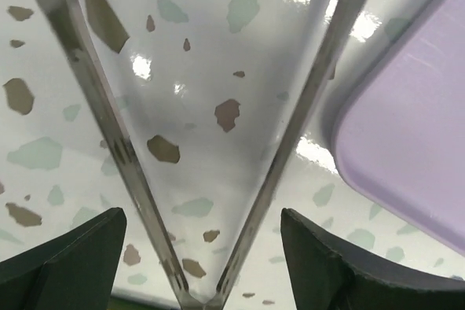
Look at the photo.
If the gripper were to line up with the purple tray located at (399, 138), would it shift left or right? Right.
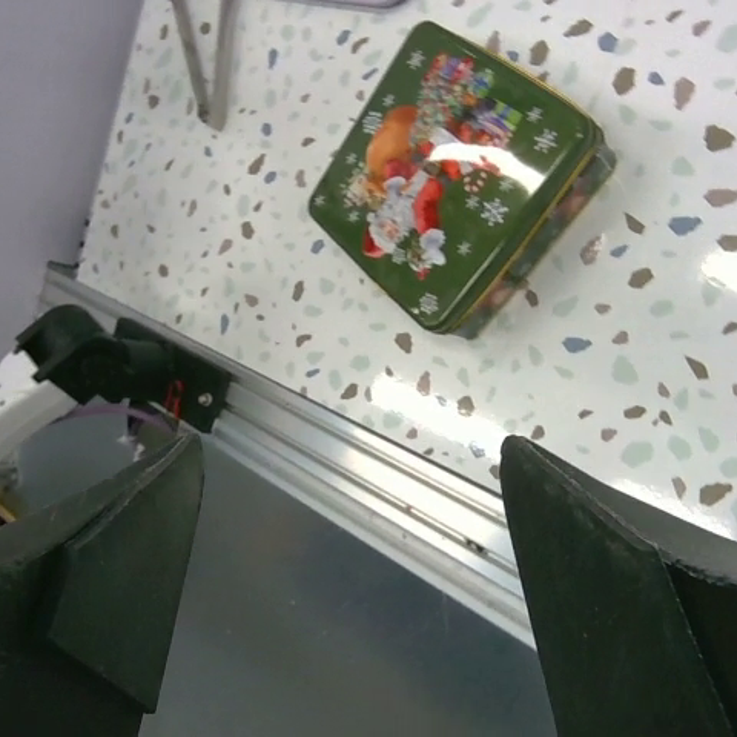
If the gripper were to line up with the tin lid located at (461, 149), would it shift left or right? Right.
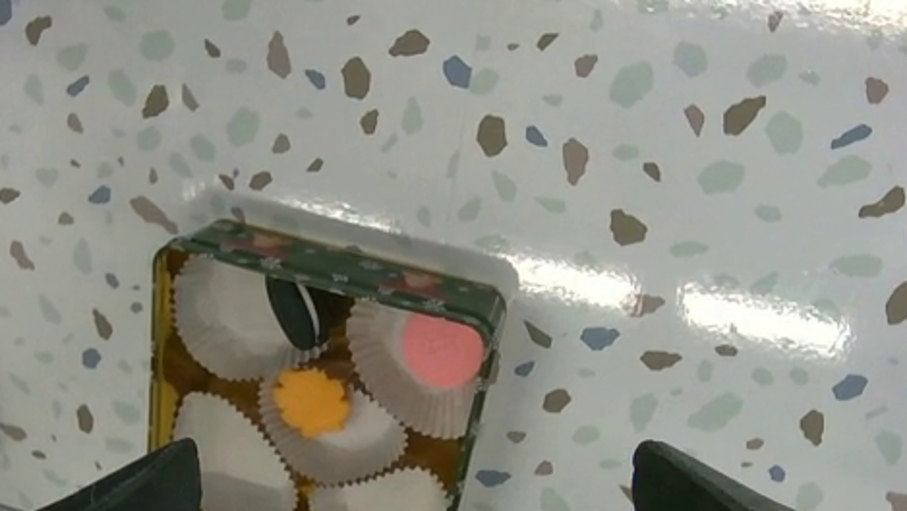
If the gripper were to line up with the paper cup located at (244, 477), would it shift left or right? Left.
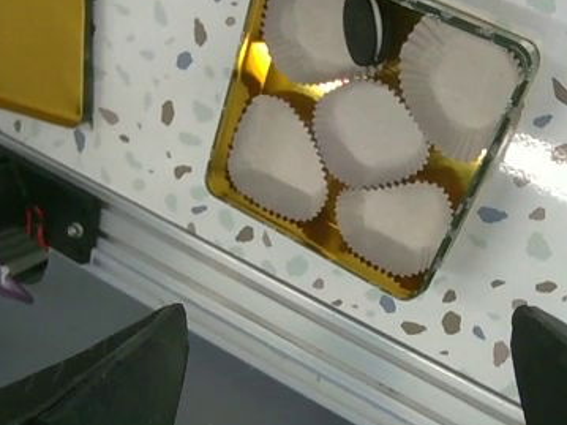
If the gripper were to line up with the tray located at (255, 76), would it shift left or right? Left.
